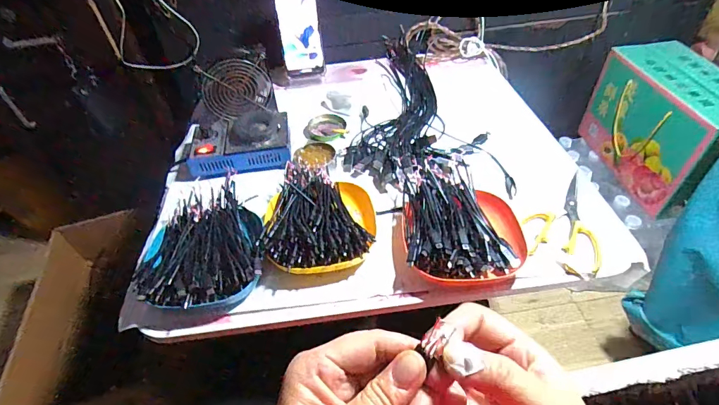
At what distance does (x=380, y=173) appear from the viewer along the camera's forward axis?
0.588m

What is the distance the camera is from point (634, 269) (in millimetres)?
500

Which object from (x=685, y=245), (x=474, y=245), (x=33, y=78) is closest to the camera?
(x=474, y=245)

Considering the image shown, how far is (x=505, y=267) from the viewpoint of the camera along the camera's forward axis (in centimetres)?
44.7

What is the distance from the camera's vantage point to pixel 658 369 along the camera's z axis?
0.428 metres

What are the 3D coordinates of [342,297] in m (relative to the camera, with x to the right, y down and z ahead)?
(-0.020, 0.108, 0.455)

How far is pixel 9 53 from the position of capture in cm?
76.9

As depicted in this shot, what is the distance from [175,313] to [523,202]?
0.446m

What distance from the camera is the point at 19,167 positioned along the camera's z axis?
1.030 m

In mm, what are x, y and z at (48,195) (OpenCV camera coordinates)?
(-848, -18, 1093)

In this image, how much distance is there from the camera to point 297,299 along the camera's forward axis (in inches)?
18.02

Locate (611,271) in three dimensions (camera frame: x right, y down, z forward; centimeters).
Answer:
(28.7, 7.8, 45.5)

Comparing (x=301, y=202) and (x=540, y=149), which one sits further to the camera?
(x=540, y=149)

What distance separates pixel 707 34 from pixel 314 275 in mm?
1068

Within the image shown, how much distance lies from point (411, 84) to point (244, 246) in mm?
460

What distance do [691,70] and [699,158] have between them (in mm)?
218

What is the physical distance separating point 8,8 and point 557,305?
1.261m

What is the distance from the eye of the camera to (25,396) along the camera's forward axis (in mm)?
1015

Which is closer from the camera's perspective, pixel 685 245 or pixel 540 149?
pixel 540 149

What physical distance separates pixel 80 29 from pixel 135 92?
154mm

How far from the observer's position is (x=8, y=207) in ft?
3.536

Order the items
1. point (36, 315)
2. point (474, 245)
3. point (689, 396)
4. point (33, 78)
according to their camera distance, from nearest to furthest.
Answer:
1. point (474, 245)
2. point (689, 396)
3. point (33, 78)
4. point (36, 315)

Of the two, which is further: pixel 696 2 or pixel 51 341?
pixel 51 341
